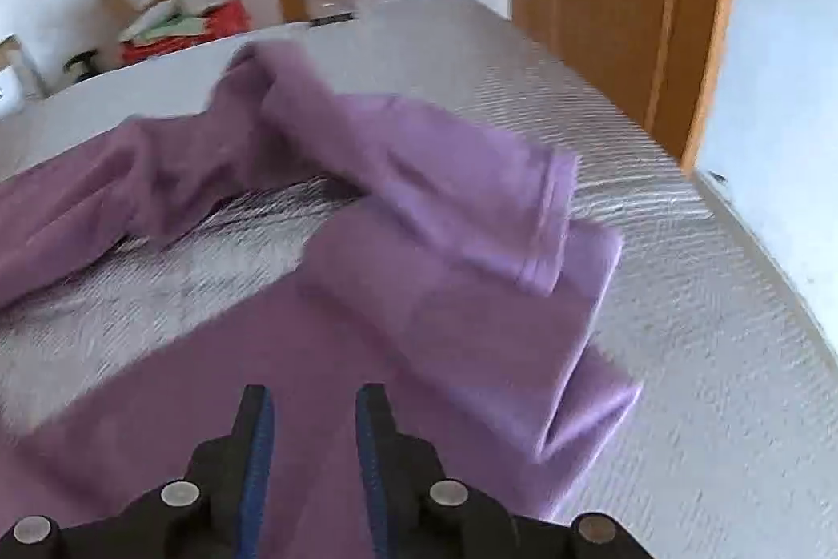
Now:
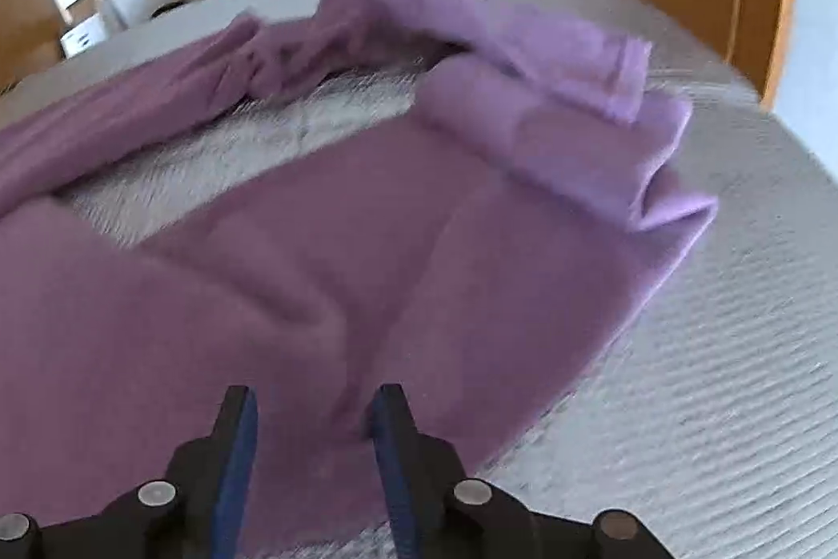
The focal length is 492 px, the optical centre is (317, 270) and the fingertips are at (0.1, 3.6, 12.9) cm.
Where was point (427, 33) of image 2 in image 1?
[319, 164]
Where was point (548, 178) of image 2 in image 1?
[451, 394]
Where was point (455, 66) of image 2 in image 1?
[349, 218]
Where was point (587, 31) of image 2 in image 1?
[508, 146]
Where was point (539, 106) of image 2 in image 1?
[443, 282]
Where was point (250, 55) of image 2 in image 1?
[123, 199]
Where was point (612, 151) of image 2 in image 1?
[525, 348]
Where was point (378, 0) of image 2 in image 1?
[265, 121]
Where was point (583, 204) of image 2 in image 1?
[487, 424]
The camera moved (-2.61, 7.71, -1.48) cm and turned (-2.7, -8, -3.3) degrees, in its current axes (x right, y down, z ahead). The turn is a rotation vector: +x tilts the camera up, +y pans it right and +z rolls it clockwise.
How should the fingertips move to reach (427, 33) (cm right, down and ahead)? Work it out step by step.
In image 1: (319, 164)
Lens distortion: too large to triangulate
Estimated depth ~ 27.2 cm
Right of the camera ~ 6.8 cm
Down from the camera ~ -14.6 cm
Offset = (right, down, depth) - fingertips = (6.8, -14.6, 27.2) - (0.1, 3.6, 12.9) = (6.7, -18.2, 14.3) cm
Between the fingers? no
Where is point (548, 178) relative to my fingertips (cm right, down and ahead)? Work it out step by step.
In image 1: (451, 394)
Lens distortion: noticeable, but triangulation still works here
Corrected for the turn = (451, 394) rotated by (2.7, 8, 3.3) degrees = (519, 385)
Parallax in y = 385 - 178 = 207 px
Pixels from centre = 385 - 270 = 115 px
Depth = (focal length * move down - pixels from centre * move ahead) / parallax = (492 * 7.71 - 115 * (-1.48)) / 207 = (3793.32 - (-170.2)) / 207 = 3963.52 / 207 = 19.1 cm
Right of the camera ~ 9.9 cm
Down from the camera ~ -3.9 cm
Offset = (right, down, depth) - fingertips = (9.9, -3.9, 19.1) - (0.1, 3.6, 12.9) = (9.8, -7.5, 6.2) cm
Between the fingers? no
